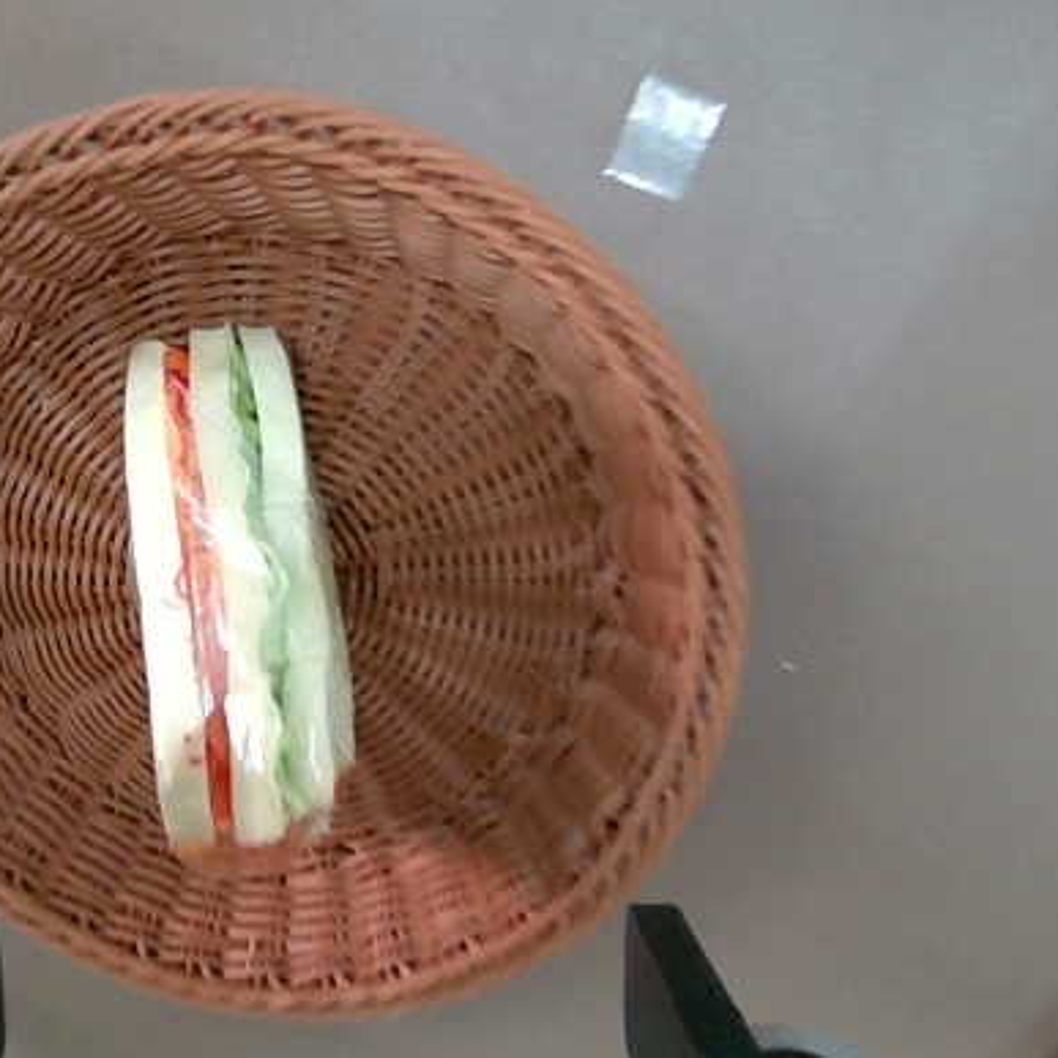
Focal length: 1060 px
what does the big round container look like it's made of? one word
Wicker
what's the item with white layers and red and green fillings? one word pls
Sandwich
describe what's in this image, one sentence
A wrapped sandwich sits in a round brown woven basket on a gray surface, with a small shiny silver square nearby and dark gripper parts at the bottom edge.
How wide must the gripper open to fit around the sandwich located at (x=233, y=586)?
Around 5.4 centimeters.
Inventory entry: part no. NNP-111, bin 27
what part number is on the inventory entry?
The part number is NNP-111.
